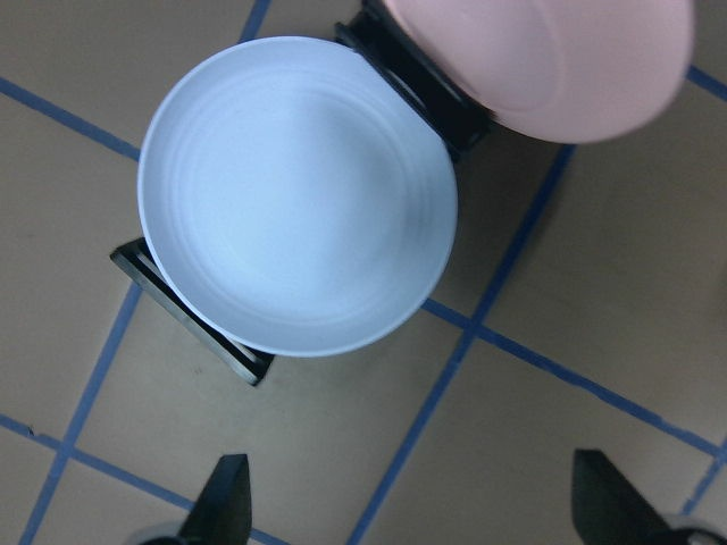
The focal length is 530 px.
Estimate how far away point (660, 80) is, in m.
0.24
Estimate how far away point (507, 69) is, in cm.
29.5
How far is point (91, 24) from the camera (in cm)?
36.4
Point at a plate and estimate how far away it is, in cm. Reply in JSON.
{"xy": [299, 190], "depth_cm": 36.7}
